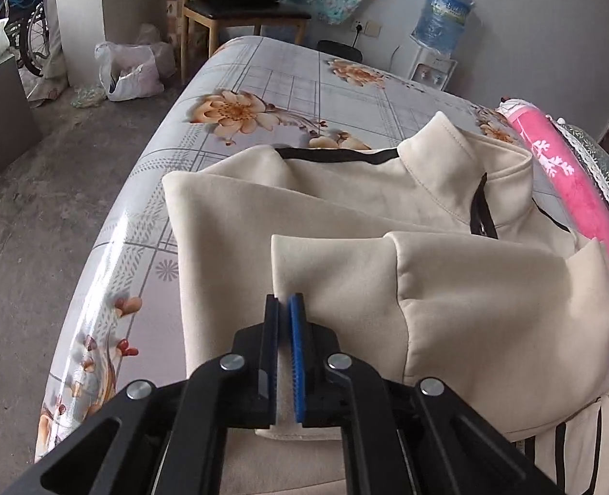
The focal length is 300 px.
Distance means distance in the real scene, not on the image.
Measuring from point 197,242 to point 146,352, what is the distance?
0.067 metres

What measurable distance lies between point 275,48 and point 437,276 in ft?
1.376

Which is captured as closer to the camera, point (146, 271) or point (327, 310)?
point (327, 310)

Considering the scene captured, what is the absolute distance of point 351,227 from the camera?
0.192m

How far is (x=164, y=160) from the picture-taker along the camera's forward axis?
214 millimetres

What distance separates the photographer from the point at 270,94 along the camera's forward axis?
0.994 ft

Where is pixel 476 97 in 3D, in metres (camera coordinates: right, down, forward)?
(1.189, -0.984, 1.566)

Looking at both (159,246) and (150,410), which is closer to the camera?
(150,410)

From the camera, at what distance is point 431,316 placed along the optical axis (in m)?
0.145

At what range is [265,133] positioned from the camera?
259 millimetres

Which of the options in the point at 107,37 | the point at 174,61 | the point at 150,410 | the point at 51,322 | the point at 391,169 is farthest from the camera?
the point at 174,61

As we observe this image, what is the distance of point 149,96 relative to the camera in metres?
1.016

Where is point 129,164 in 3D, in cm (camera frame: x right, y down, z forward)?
(-55.8, -26.5, 80.3)

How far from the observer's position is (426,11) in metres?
1.096

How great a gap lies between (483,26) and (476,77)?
1.197 feet

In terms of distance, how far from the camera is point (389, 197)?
244mm

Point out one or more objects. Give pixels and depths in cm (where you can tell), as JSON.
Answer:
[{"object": "wooden chair", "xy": [240, 6], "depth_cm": 76.7}, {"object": "water dispenser", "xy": [438, 29]}, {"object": "floral sheet", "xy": [259, 101], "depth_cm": 28.8}, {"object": "cream zip-up jacket", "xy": [327, 197]}]

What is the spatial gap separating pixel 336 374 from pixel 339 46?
1607mm
